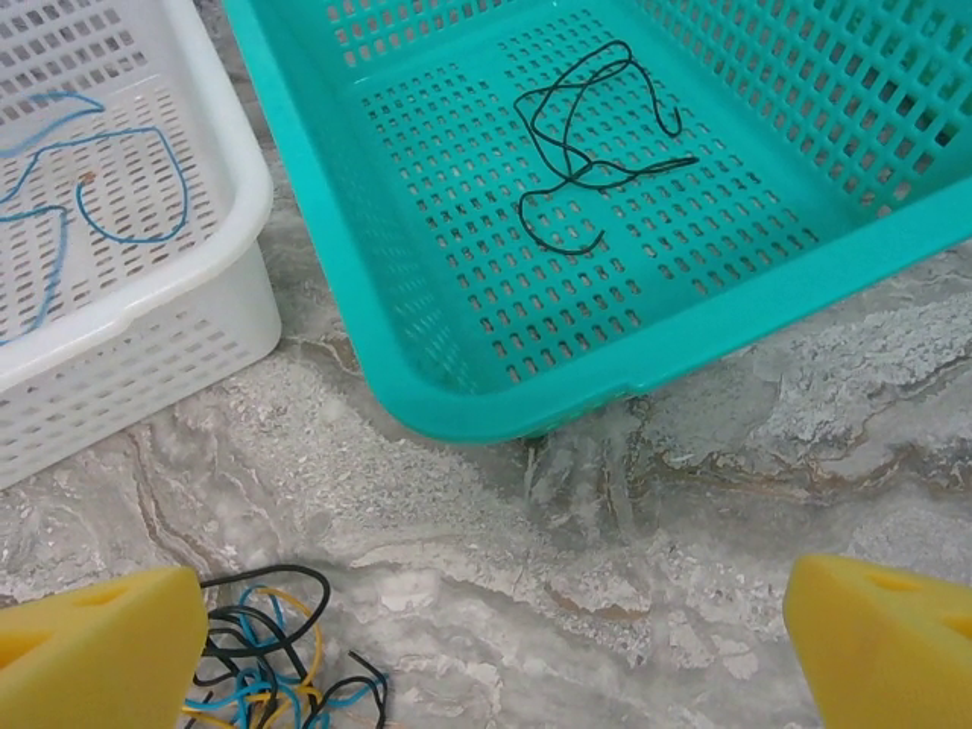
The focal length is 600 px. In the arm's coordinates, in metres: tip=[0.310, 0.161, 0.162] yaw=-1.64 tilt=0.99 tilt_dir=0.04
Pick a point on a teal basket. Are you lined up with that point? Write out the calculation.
Teal basket: pixel (825, 107)
Where the gripper would land, going straight down: (560, 662)
Error right in the image ≈ 0.146 m
Error up in the image ≈ 0.229 m
Image right, in the arm's axes = (cos(yaw), sin(yaw)) = (cos(-1.64), sin(-1.64)) = (-0.069, -0.998)
Image up, in the arm's axes = (-sin(yaw), cos(yaw)) = (0.998, -0.069)
Move = error right · image right + error up · image up = 0.146 · (-0.069, -0.998) + 0.229 · (0.998, -0.069) = (0.218, -0.162) m
Target = tip + move = (0.310, 0.161) + (0.218, -0.162) = (0.528, -0.001) m
Distance to move = √(0.218² + (-0.162)²) = 0.272 m
Lined up (within 0.02 m)? 0.272 ≥ 0.02, so no
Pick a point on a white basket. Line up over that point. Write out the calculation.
White basket: pixel (154, 334)
Where the gripper would land, going straight down: (560, 662)
Error right in the image ≈ -0.141 m
Error up in the image ≈ 0.110 m
Image right, in the arm's axes = (cos(yaw), sin(yaw)) = (cos(-1.64), sin(-1.64)) = (-0.069, -0.998)
Image up, in the arm's axes = (-sin(yaw), cos(yaw)) = (0.998, -0.069)
Move = error right · image right + error up · image up = -0.141 · (-0.069, -0.998) + 0.110 · (0.998, -0.069) = (0.120, 0.133) m
Target = tip + move = (0.310, 0.161) + (0.120, 0.133) = (0.430, 0.294) m
Distance to move = √(0.120² + 0.133²) = 0.179 m
Lined up to begin with (within 0.02 m)? 0.179 ≥ 0.02, so no
